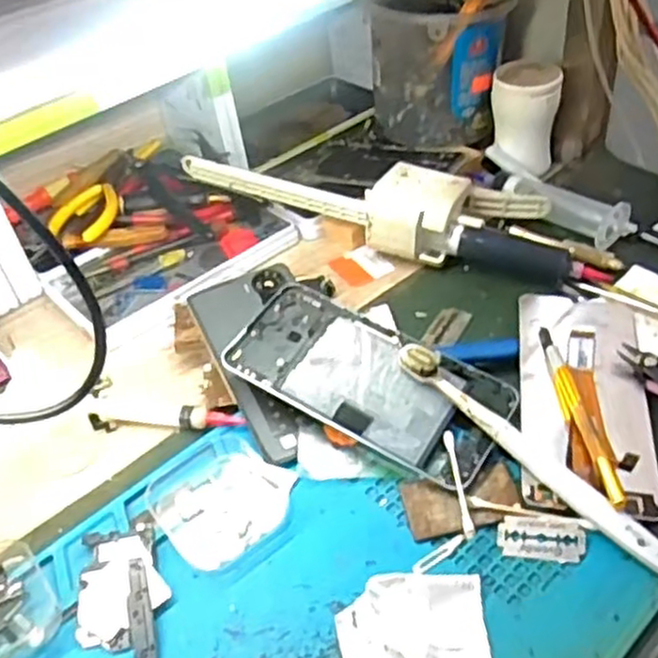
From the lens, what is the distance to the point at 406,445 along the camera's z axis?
1.359 ft

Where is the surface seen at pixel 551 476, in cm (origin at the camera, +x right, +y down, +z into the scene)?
(11.7, 7.7, 38.3)

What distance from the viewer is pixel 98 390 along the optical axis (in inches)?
19.34

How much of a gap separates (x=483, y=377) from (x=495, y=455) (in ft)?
0.16

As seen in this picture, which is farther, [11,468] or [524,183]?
[524,183]

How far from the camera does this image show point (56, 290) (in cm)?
57.7

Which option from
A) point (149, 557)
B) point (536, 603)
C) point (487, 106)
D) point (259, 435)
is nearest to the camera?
point (536, 603)

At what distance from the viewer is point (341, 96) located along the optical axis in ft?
2.64

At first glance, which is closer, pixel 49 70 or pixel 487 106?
pixel 49 70

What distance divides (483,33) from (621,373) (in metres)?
0.30

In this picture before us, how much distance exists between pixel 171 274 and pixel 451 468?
11.43 inches

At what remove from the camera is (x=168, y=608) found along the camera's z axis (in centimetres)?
36.7

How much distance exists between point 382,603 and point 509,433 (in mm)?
118

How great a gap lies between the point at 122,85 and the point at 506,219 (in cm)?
29.6

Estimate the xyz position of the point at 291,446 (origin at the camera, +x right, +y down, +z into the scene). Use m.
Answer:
(-0.021, 0.068, 0.427)

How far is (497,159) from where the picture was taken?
620 mm

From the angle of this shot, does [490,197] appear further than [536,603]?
Yes

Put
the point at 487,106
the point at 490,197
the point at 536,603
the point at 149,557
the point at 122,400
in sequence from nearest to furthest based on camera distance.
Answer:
the point at 536,603
the point at 149,557
the point at 122,400
the point at 490,197
the point at 487,106

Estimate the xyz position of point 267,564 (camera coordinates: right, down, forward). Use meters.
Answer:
(-0.032, 0.121, 0.380)

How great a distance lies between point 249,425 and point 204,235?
7.65 inches

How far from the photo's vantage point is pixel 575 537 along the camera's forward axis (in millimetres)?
365

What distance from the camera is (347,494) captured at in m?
0.41

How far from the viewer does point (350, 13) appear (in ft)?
2.46
